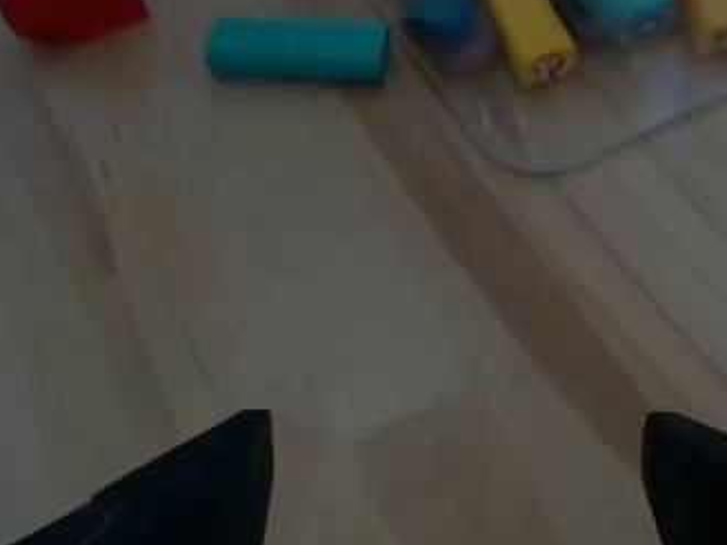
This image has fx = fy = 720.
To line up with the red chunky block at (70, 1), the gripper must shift left.
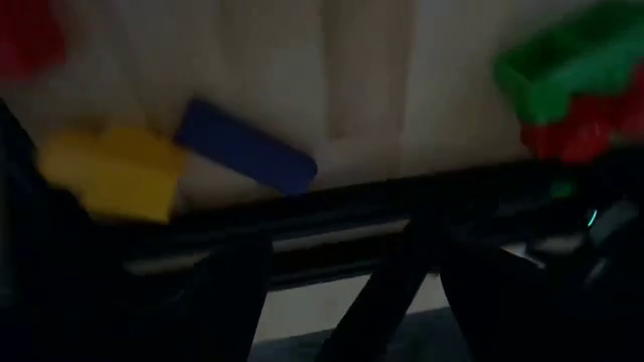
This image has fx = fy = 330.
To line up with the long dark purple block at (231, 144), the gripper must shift left.
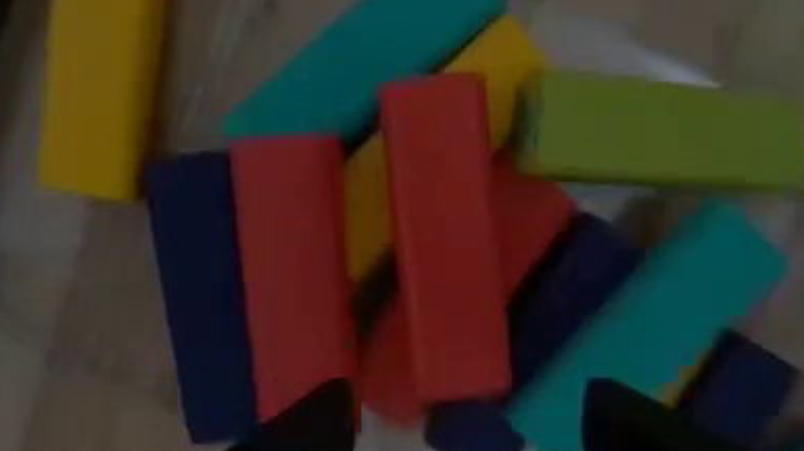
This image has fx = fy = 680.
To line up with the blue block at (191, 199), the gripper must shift left.
